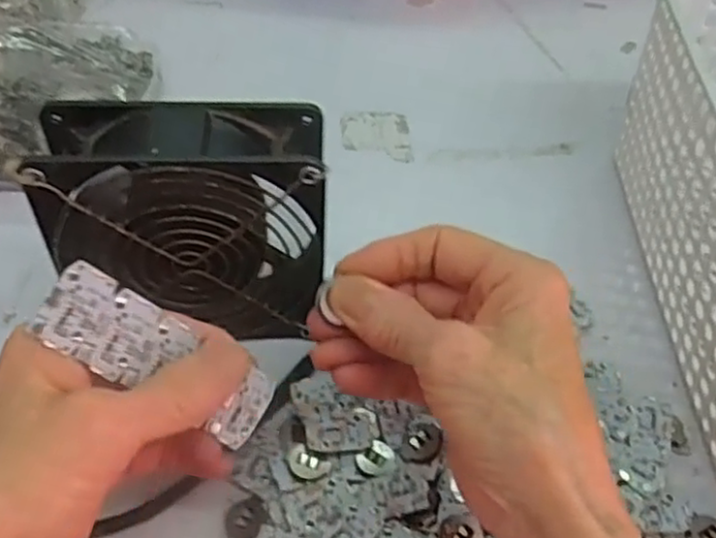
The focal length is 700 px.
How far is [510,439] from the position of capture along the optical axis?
0.21 metres

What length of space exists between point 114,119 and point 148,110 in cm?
1.8

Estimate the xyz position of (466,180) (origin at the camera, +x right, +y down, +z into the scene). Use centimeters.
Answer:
(7.0, -5.7, 45.4)

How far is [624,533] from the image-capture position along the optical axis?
0.20 metres

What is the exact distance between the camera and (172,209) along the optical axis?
0.927 ft

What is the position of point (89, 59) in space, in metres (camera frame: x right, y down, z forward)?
(-0.172, -0.134, 0.445)

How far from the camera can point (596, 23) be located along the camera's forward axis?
23.08 inches

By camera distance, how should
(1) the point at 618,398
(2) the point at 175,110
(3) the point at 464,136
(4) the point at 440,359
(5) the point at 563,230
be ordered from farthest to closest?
1. (3) the point at 464,136
2. (5) the point at 563,230
3. (1) the point at 618,398
4. (2) the point at 175,110
5. (4) the point at 440,359

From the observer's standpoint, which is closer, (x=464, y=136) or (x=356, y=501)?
(x=356, y=501)

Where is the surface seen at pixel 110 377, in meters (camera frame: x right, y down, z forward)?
(-0.086, 0.038, 0.243)

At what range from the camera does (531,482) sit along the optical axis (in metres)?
0.21

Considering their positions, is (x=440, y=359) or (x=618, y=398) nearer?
(x=440, y=359)

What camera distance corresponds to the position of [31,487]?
205mm

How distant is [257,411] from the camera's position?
269mm

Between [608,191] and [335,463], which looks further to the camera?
[608,191]

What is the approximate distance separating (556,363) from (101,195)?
0.18 m

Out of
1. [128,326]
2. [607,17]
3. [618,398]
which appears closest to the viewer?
[128,326]

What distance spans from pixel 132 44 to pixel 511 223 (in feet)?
0.93

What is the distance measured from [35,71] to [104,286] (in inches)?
9.88

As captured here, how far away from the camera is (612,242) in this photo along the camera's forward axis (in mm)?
420

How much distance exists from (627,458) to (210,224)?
213 mm

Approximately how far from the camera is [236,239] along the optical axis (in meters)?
0.30
